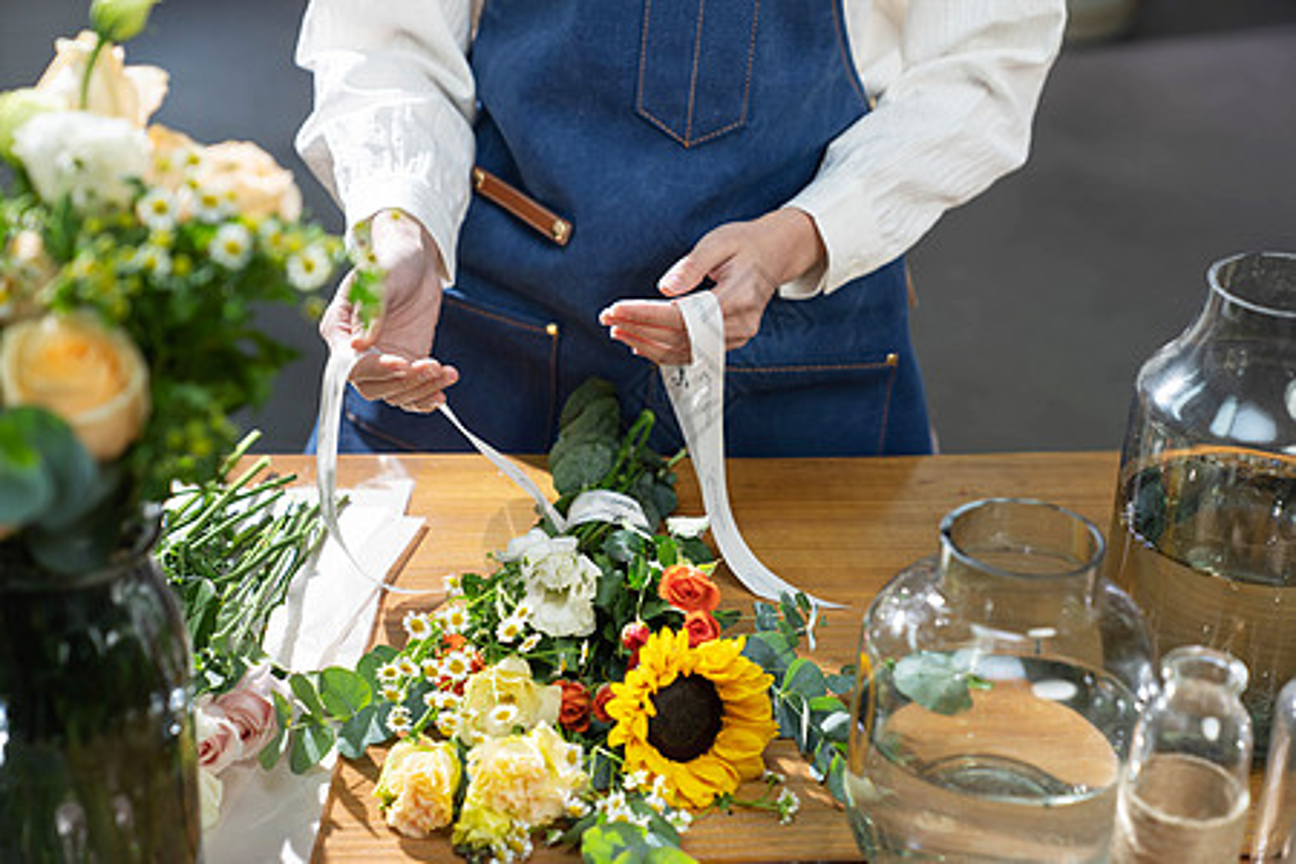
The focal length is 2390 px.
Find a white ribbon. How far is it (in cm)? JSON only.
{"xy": [712, 439], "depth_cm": 178.2}
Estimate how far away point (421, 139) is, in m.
1.93
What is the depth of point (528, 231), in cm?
197.8
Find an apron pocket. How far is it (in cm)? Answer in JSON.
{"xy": [810, 407], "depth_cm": 203.9}
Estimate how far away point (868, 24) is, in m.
1.97
